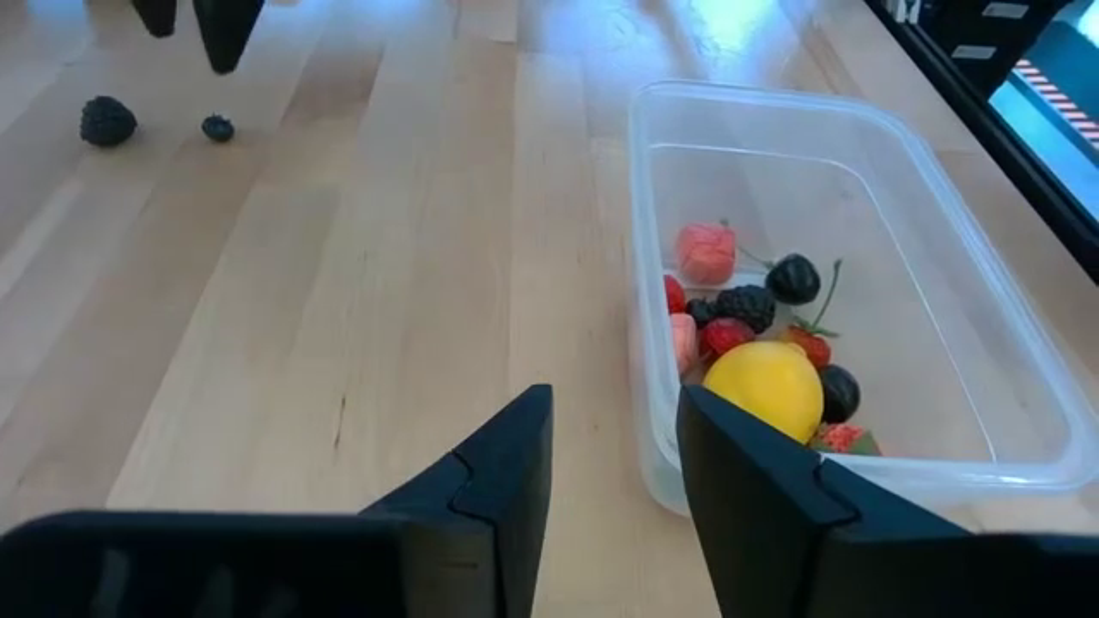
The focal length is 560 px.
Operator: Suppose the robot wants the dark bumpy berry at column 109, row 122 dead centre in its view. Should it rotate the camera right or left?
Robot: left
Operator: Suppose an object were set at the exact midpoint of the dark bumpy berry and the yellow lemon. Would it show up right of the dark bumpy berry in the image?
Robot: yes
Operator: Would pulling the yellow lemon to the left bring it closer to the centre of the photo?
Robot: yes
